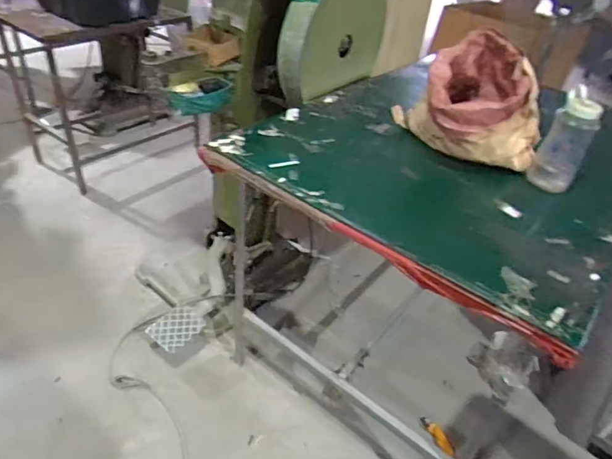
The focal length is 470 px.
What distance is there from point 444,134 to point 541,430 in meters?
1.084

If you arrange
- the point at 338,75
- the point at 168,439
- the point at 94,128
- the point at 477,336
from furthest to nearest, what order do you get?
1. the point at 94,128
2. the point at 477,336
3. the point at 338,75
4. the point at 168,439

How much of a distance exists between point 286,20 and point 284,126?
0.303 metres

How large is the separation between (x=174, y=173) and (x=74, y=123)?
695mm

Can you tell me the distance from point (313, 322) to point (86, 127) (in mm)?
1781

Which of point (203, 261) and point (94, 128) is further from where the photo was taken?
point (94, 128)

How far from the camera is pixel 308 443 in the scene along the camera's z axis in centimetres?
139.7

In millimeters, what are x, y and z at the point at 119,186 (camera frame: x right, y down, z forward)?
(-917, -209, 2327)

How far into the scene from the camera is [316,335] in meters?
1.779

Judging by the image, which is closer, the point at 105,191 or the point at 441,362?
the point at 441,362

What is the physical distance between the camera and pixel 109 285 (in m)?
1.823

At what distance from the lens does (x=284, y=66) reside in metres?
1.302

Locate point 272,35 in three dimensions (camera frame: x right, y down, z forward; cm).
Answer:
(-9.5, -55.2, 134.7)

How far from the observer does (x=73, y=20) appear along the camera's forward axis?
2029mm

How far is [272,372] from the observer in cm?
157.1

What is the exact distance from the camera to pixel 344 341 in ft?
5.642

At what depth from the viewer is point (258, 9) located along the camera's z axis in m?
1.326

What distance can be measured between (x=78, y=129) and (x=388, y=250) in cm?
236.1

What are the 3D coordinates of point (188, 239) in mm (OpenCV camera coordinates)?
(-485, 40, 1955)

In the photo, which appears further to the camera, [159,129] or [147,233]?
[159,129]

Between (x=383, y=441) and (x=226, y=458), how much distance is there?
0.455 meters

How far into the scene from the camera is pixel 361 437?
1415mm

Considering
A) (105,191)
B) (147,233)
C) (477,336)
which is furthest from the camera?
(105,191)
